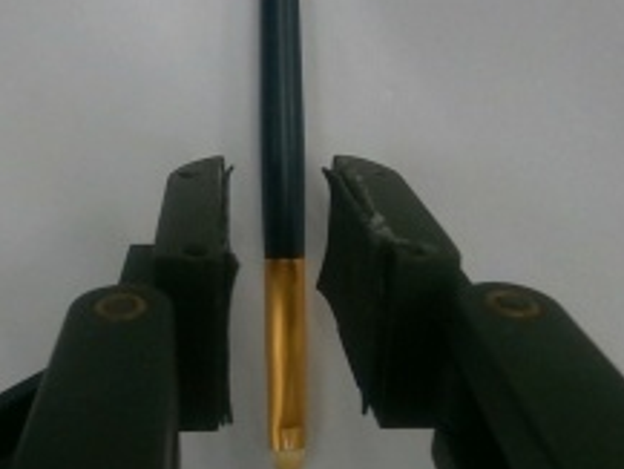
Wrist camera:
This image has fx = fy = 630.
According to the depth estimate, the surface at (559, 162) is 12.2 centimetres from the camera.
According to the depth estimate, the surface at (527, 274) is 12.3 centimetres from the camera.
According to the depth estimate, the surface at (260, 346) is 12.0 centimetres from the camera.
